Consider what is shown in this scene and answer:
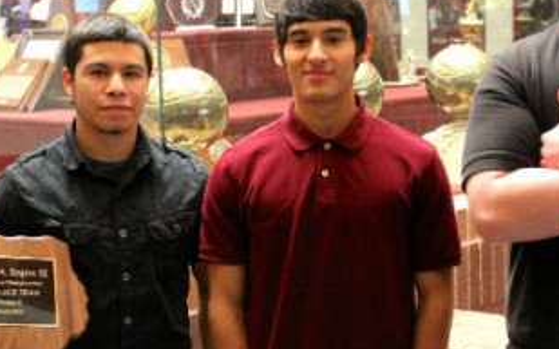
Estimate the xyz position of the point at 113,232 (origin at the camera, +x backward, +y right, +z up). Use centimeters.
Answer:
(-218, -28, -10)

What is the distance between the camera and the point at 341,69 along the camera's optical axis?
211 cm

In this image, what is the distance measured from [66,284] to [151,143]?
33 cm

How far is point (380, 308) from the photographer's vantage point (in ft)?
6.87

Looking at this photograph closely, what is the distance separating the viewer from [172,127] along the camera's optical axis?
3.31 metres

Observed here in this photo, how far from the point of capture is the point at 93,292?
2.18 m

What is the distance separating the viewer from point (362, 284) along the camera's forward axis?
2.08m

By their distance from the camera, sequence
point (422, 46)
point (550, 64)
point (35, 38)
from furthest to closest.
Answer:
point (422, 46), point (35, 38), point (550, 64)

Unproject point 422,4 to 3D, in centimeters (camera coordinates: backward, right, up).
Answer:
(-533, 58, 69)

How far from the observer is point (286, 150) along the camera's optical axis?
214cm

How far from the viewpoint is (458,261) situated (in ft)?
7.06

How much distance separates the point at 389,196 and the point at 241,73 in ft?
6.21

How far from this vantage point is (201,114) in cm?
339

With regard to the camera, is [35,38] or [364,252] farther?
[35,38]

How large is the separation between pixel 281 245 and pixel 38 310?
402 mm

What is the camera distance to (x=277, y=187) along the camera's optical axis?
2097 mm

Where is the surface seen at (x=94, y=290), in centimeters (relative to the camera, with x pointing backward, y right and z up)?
(-218, -31, -19)

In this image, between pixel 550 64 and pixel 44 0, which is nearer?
pixel 550 64

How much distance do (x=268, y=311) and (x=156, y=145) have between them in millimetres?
380

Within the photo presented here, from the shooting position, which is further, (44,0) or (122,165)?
(44,0)

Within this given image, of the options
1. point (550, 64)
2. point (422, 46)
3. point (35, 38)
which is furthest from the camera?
point (422, 46)

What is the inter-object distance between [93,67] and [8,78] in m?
1.66

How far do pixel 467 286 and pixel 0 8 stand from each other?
170cm
